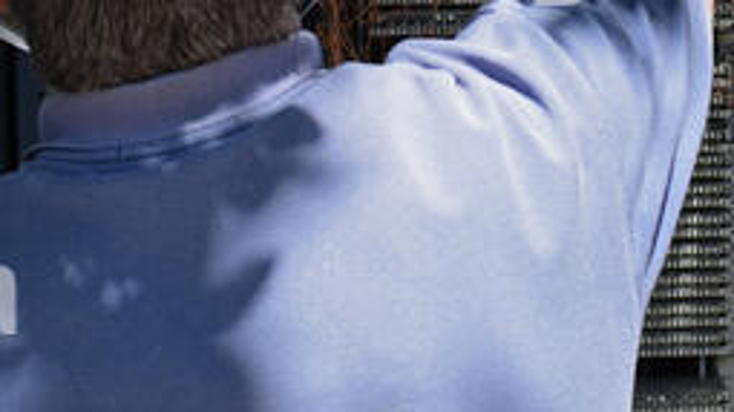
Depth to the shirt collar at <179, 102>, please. Close to 106.9 centimeters.
